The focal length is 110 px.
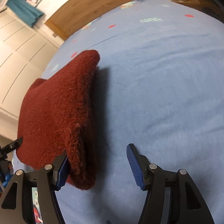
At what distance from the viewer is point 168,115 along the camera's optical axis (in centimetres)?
10.9

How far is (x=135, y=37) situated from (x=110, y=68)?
13.2 cm

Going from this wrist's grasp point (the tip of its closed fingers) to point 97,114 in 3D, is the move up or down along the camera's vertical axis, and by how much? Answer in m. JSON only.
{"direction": "up", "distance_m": 0.040}

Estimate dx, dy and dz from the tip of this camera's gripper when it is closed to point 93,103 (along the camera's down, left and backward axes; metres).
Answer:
(-0.060, 0.023, -0.060)

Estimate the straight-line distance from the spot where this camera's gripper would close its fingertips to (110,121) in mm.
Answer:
38

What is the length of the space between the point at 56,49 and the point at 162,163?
1960 millimetres

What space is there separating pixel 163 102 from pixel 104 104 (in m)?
0.091

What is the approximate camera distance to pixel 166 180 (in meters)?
0.062

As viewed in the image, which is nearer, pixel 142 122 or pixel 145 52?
pixel 142 122

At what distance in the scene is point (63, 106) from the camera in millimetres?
121

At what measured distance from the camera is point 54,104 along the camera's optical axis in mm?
130

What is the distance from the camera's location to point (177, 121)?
10.0 centimetres

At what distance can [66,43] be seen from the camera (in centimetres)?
87.5

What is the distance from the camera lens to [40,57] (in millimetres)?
1117

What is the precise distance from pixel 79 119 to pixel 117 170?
0.234 ft

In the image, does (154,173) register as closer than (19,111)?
Yes

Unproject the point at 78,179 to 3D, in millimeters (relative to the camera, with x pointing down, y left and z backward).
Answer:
(65, 31, -85)

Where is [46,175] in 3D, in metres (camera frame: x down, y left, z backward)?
(0.047, 0.048, -0.057)

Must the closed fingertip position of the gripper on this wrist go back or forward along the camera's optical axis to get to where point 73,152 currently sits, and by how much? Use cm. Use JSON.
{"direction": "back", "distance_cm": 3.9}

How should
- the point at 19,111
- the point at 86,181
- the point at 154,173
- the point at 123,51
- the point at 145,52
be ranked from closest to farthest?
the point at 154,173 → the point at 86,181 → the point at 145,52 → the point at 123,51 → the point at 19,111

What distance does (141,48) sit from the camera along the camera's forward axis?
19.2 cm

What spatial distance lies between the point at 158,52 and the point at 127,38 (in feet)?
0.459

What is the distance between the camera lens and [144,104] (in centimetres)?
13.2

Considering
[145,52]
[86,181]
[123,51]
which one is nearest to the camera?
[86,181]

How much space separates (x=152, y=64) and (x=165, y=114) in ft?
0.307

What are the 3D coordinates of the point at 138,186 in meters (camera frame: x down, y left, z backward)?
(0.075, -0.029, -0.088)
